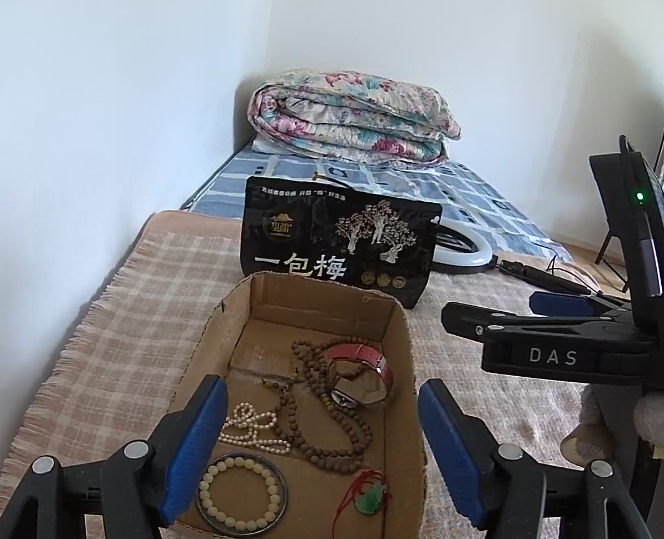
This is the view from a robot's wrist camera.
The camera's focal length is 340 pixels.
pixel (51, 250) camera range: 280 millimetres
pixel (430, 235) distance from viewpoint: 411 millimetres
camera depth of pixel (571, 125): 1489 millimetres
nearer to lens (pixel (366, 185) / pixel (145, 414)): Pixel (145, 414)
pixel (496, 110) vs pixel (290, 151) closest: Pixel (290, 151)
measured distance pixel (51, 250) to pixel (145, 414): 209 millimetres
